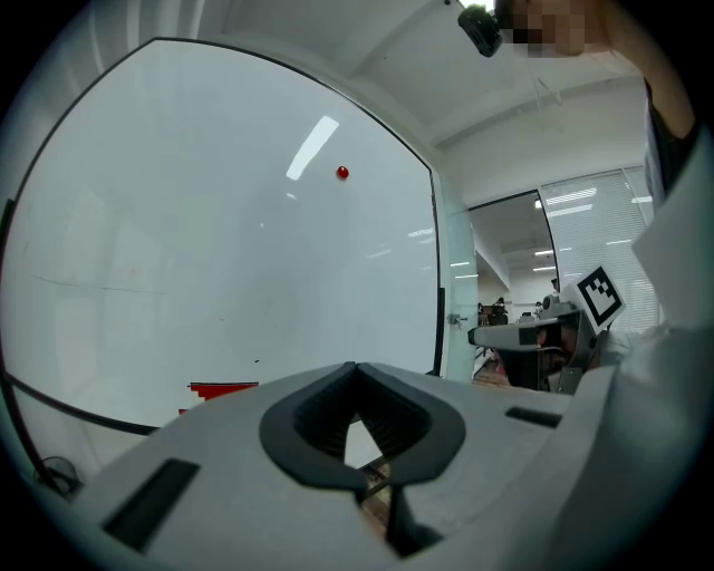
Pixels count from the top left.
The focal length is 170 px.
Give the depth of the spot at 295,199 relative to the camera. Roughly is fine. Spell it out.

twenty-nine centimetres

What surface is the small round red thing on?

A large whiteboard.

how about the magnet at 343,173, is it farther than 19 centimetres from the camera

yes

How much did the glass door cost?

The photo can't show what the door cost.

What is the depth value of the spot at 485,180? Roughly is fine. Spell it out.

one hundred sixty-nine centimetres

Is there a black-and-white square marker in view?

Yes, on the right.

